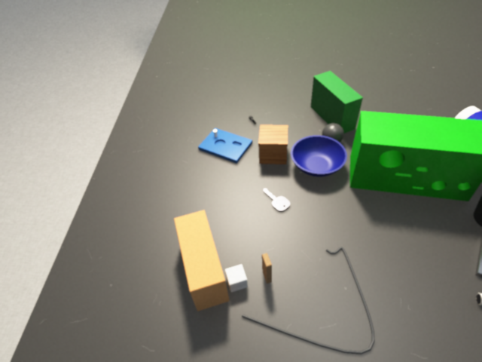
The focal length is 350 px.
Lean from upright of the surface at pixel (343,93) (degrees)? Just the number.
90
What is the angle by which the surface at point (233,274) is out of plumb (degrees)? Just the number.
90
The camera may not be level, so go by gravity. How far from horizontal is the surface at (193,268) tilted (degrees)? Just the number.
0
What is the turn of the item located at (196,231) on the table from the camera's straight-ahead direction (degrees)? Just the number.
13
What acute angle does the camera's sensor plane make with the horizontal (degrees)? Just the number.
42
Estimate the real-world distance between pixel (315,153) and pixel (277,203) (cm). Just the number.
13
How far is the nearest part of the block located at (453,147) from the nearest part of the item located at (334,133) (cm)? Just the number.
3
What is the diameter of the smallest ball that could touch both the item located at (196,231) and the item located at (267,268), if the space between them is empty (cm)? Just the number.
6
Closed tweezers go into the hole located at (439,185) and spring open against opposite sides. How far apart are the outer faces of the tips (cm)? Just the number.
2
